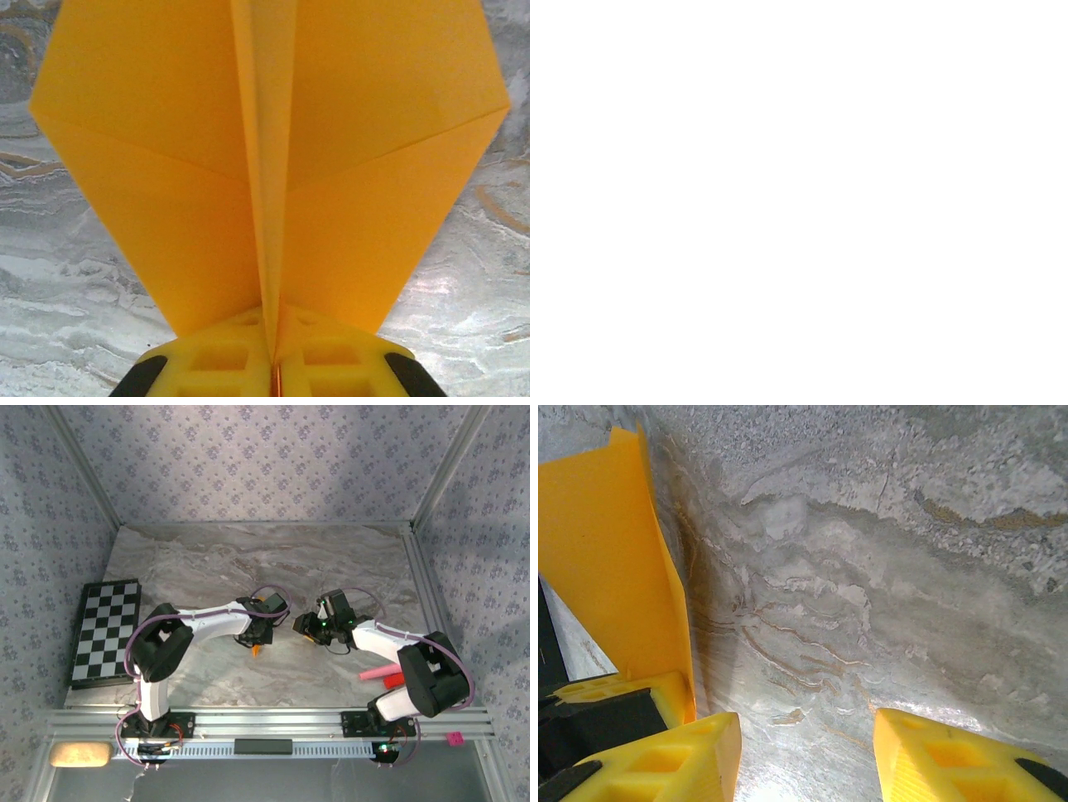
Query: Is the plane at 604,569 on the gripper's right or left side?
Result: left
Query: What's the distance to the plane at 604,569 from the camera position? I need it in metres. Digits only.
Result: 0.171
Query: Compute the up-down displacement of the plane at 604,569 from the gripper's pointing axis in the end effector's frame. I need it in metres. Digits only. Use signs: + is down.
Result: -0.015
